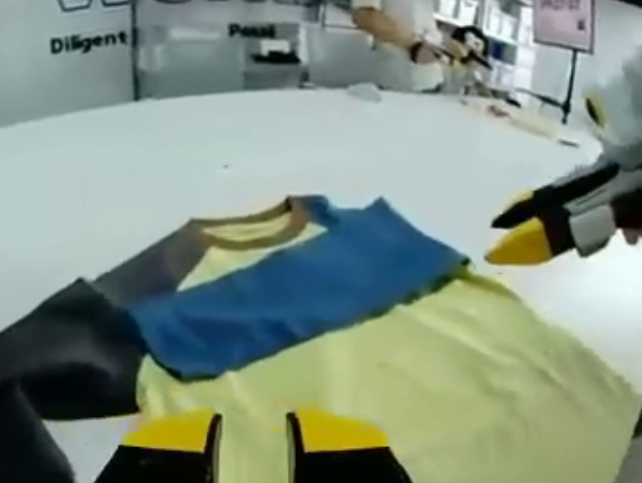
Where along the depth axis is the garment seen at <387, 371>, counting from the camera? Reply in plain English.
The garment seen at <387, 371> has a depth from the camera of 264 mm.
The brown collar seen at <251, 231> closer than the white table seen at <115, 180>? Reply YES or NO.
YES
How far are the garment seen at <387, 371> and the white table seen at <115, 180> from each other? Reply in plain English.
The Euclidean distance from the garment seen at <387, 371> to the white table seen at <115, 180> measures 439 mm.
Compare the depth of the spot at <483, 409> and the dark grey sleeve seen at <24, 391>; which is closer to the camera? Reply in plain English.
Of the spot at <483, 409> and the dark grey sleeve seen at <24, 391>, the shallower in depth is the dark grey sleeve seen at <24, 391>.
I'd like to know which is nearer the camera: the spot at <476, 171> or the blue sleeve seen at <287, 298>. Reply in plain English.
Between the spot at <476, 171> and the blue sleeve seen at <287, 298>, the one closer to the camera is the blue sleeve seen at <287, 298>.
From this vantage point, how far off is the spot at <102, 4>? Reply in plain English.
The scene depth at the spot at <102, 4> is 1887 mm.
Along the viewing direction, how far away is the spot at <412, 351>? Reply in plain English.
The spot at <412, 351> has a depth from the camera of 284 mm.
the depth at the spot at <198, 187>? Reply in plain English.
The depth of the spot at <198, 187> is 484 mm.
